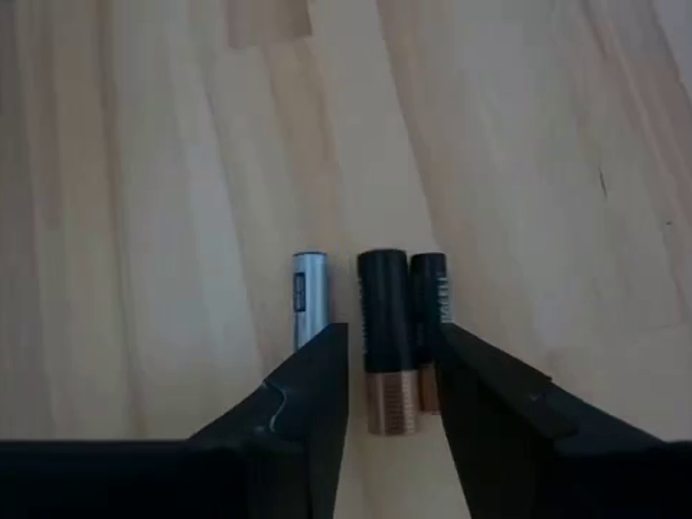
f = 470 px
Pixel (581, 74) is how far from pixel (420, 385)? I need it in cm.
11.1
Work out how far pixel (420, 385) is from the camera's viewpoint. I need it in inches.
4.8
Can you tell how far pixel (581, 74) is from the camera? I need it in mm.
150
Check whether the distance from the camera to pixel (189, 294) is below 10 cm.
nope
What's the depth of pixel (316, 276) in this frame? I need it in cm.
12.8
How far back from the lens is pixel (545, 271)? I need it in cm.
13.8
